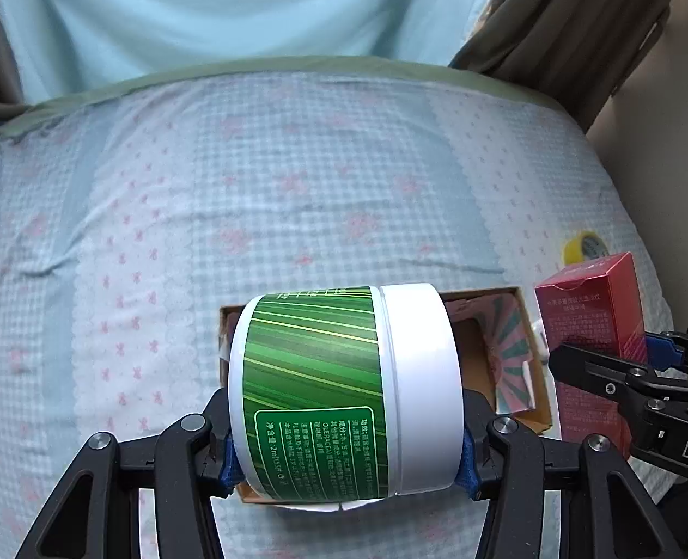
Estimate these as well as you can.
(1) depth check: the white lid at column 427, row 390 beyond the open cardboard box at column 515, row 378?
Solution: No.
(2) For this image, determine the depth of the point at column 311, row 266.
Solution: Around 40.8cm.
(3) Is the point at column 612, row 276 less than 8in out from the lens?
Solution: Yes.
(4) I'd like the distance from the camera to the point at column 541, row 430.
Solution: Around 27.5cm.
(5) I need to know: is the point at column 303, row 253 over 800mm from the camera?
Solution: No.
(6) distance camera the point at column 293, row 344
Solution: That's 8.0cm.
